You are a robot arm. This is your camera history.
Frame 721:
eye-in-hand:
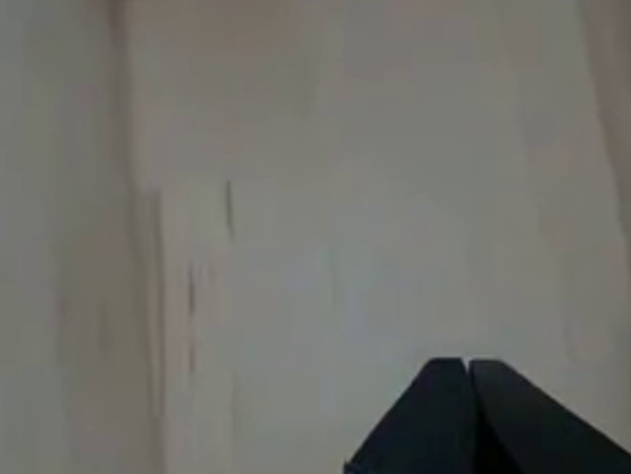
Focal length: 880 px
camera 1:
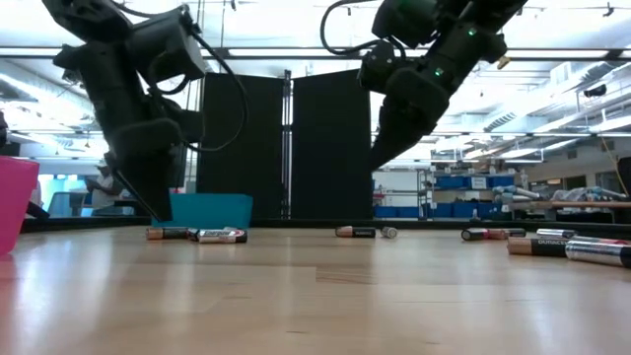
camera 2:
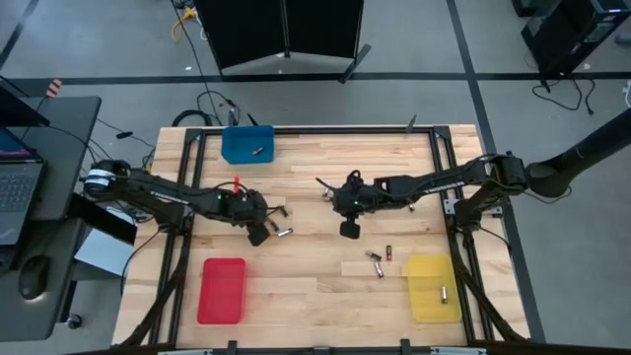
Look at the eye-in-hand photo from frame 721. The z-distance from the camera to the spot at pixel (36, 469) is 18.7 cm.
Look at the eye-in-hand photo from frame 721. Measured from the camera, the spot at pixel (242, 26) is 22.0 cm away.
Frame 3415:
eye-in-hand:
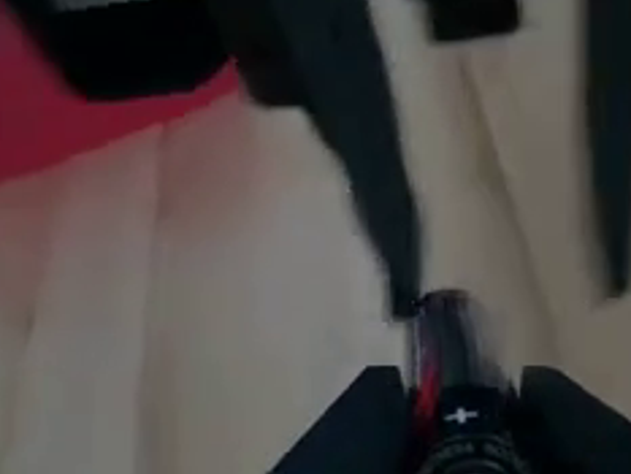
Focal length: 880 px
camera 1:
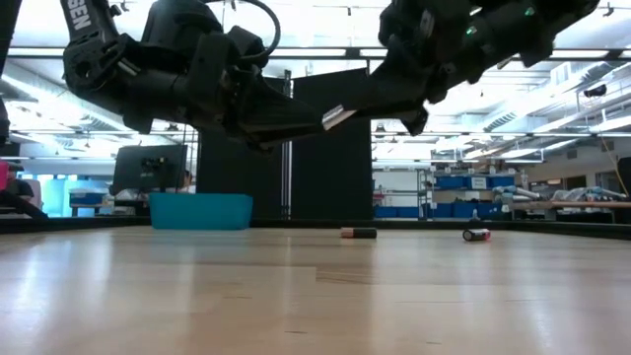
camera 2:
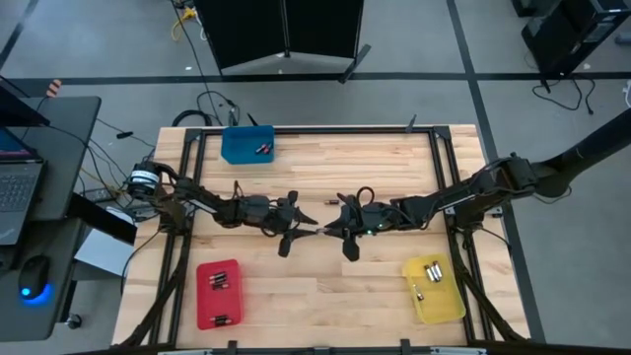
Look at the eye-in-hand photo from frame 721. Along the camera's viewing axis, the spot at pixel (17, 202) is 20.7 cm out.
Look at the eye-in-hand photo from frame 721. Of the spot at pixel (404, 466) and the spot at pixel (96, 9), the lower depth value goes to the spot at pixel (404, 466).
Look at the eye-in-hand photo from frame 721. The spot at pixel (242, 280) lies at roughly 19.9 cm from the camera.
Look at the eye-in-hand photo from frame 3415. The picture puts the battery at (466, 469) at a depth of 8.0 cm.
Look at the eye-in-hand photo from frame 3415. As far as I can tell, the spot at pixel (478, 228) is 30.1 cm from the camera.
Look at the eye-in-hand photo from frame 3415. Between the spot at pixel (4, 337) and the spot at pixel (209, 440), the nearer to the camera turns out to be the spot at pixel (209, 440).
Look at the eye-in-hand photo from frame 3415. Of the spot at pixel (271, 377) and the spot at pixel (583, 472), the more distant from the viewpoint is the spot at pixel (271, 377).
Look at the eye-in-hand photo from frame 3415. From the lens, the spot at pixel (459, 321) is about 10.7 cm away.
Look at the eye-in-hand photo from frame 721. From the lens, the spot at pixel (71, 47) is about 21.9 cm away.
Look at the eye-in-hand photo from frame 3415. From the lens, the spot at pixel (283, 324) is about 29.8 cm away.
